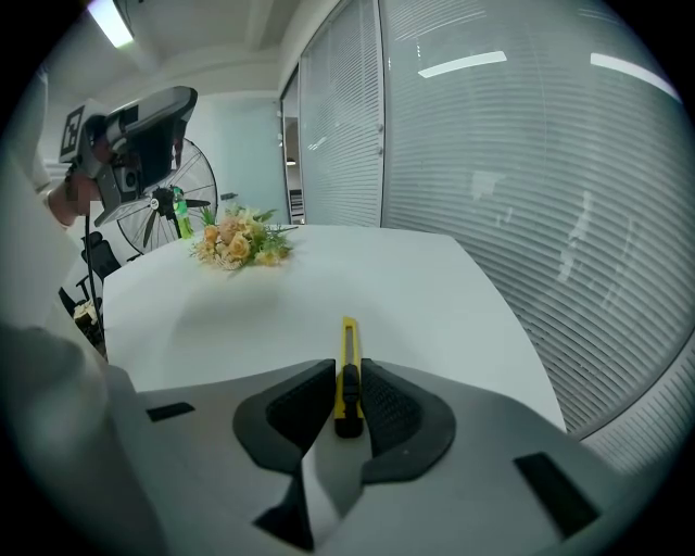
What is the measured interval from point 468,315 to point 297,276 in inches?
8.89

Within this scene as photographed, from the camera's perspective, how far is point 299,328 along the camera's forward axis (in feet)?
0.477

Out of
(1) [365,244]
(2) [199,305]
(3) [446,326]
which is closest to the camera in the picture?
(3) [446,326]

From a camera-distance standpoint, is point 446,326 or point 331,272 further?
point 331,272

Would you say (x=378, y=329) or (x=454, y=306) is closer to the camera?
(x=378, y=329)

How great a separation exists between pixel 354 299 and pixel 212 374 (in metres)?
0.154

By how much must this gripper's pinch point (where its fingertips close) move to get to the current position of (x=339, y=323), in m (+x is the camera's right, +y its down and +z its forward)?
(-0.003, -0.011, 0.046)

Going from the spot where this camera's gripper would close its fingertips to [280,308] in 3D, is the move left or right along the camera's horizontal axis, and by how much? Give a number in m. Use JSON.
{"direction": "left", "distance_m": 0.068}

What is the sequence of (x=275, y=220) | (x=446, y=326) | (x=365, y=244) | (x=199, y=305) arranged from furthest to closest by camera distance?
1. (x=275, y=220)
2. (x=365, y=244)
3. (x=199, y=305)
4. (x=446, y=326)

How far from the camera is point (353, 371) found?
0.329 ft

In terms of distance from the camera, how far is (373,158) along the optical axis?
0.620m

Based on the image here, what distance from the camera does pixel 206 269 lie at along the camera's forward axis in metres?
0.255

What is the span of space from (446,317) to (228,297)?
26.2 cm

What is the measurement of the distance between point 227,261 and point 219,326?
0.530 ft

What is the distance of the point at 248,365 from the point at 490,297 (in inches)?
11.15

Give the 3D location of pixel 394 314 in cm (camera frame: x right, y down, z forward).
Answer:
(4.6, 3.7, 16.2)

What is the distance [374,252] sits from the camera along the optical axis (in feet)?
1.025

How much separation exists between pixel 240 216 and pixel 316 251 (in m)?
0.173

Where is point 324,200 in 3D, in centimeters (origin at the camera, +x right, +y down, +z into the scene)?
(-19.1, -58.4, 114.4)

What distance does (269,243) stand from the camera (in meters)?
0.277

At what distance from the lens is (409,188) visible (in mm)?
547

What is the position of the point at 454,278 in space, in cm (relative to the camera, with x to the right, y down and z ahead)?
(15.9, 0.0, 22.4)

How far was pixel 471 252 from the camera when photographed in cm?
42.8

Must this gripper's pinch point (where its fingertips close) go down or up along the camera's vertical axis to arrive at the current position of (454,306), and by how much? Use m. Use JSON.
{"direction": "up", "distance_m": 0.021}

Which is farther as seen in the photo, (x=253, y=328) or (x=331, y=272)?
(x=331, y=272)

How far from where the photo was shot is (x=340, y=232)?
44.7 cm

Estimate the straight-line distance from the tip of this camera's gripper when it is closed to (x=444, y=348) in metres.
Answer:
0.090
